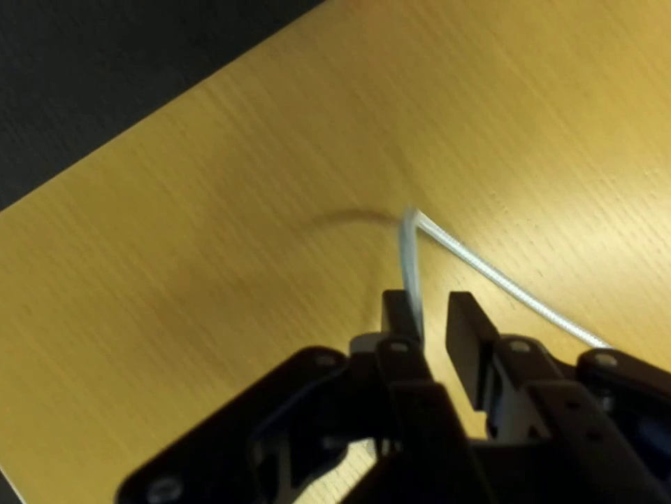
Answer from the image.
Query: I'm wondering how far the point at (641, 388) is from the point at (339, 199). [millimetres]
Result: 166 millimeters
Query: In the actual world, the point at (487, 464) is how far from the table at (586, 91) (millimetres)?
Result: 221 millimeters
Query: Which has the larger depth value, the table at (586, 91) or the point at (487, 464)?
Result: the table at (586, 91)
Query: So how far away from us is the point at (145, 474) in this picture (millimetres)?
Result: 85 millimeters
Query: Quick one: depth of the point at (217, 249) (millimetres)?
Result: 253 millimeters
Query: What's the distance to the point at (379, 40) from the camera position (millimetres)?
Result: 250 millimeters
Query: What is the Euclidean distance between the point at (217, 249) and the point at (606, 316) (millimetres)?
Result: 196 millimeters
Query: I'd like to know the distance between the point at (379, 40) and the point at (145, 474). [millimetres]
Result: 222 millimeters
